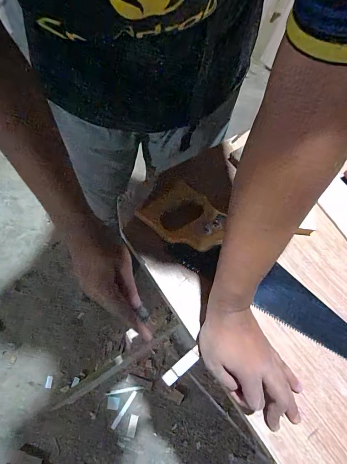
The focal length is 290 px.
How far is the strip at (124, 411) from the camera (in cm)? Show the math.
Endpoints: (136, 390), (111, 429)
Actual span ≈ 16.2 cm
Span in the image = √((136 − 111)² + (429 − 390)²) = 46 px
Depth = focal length × actual span / span in the image = 290 × 16.2 / 46 = 102.1 cm
